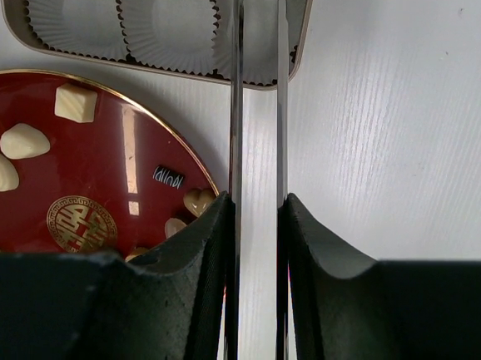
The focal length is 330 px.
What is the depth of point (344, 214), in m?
0.294
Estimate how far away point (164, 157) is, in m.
0.281
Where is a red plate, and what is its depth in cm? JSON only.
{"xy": [90, 194], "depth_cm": 29.8}
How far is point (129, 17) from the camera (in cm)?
22.0
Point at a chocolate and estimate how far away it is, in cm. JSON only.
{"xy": [164, 175], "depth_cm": 27.8}
